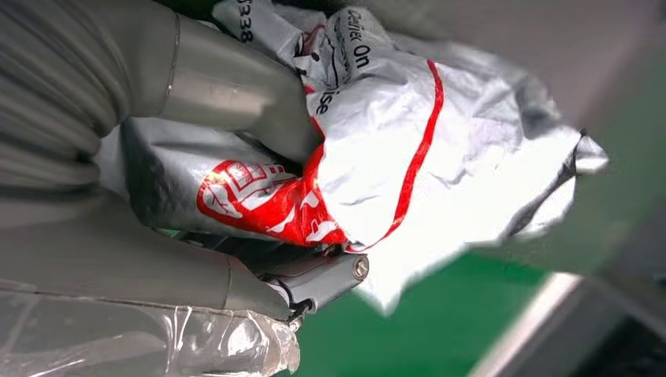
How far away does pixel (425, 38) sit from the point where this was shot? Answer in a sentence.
The camera is separated from pixel (425, 38) by 213 millimetres.
